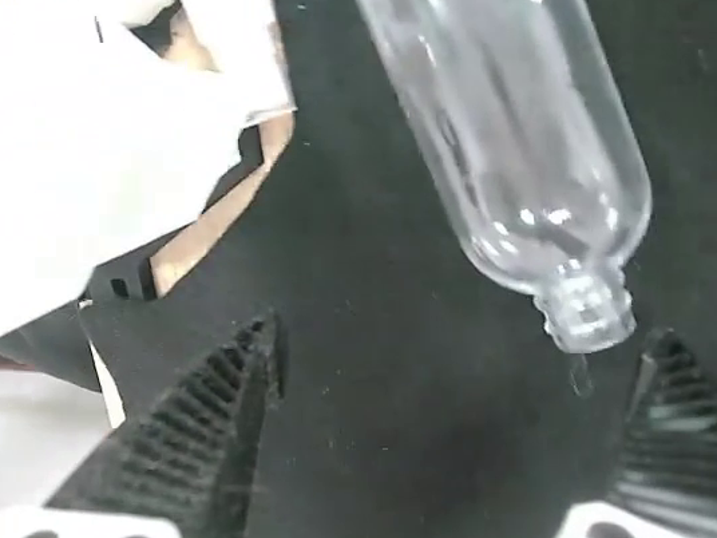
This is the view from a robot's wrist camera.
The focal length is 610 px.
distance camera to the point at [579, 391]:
173 mm
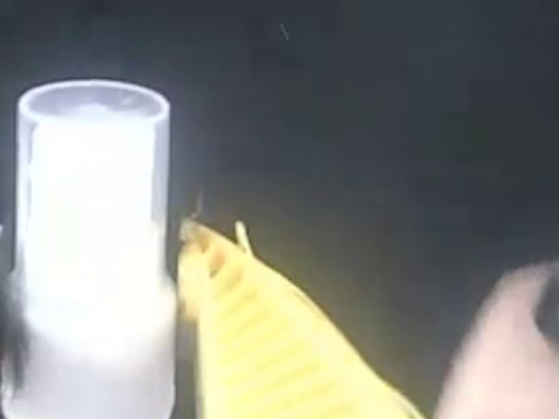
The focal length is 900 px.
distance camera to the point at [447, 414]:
256 mm
